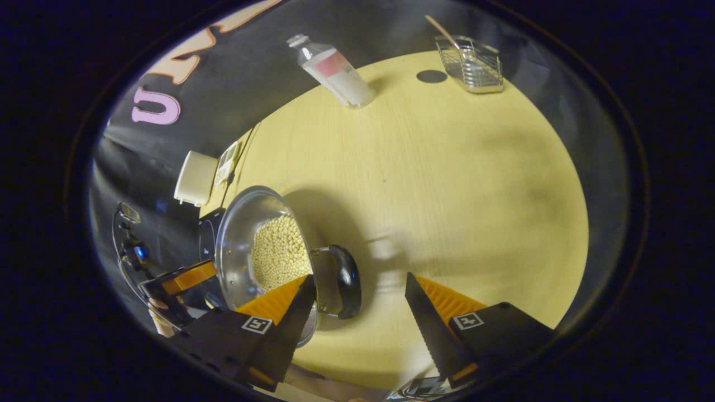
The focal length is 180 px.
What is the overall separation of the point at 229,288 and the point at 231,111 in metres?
0.523

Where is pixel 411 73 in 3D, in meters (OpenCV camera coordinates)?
(0.096, -0.272, 0.231)

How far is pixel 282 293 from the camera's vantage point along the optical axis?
10.6 cm

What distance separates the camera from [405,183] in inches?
8.00

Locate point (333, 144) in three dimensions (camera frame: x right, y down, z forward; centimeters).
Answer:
(-4.0, -11.2, 27.3)

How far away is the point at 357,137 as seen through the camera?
0.253 meters

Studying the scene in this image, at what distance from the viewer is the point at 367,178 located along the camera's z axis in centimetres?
22.9

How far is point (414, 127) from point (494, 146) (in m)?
0.109

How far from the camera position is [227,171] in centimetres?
45.4

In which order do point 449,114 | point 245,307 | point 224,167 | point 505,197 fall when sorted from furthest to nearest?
1. point 224,167
2. point 449,114
3. point 505,197
4. point 245,307

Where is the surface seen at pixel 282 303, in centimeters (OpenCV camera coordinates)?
(-5.0, 7.3, 9.3)

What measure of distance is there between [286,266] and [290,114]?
388mm

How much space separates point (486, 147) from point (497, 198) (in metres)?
0.071

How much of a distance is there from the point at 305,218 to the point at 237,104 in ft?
1.451

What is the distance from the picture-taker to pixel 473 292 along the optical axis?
0.137 metres

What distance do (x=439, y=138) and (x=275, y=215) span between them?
0.280 meters

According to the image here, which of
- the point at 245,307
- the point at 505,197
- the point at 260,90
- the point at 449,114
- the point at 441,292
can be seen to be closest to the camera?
the point at 245,307

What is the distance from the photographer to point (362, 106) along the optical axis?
10.21 inches

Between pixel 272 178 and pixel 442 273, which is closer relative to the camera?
pixel 442 273

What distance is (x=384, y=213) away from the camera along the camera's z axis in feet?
0.681

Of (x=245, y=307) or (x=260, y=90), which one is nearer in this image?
(x=245, y=307)

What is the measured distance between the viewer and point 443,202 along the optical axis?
0.177 m
